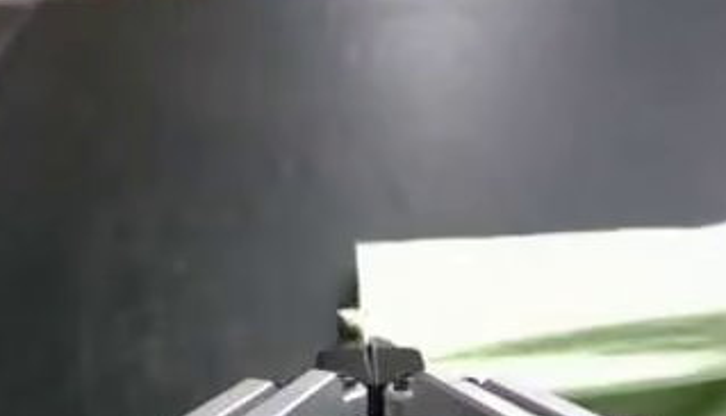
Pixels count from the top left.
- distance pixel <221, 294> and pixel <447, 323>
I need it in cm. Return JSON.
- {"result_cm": 10.5}
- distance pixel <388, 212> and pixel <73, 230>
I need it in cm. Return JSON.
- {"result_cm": 16.0}
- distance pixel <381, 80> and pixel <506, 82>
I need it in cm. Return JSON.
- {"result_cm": 8.1}
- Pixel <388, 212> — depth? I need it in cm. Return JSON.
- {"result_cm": 38.5}
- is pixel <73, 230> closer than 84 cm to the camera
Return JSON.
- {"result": true}
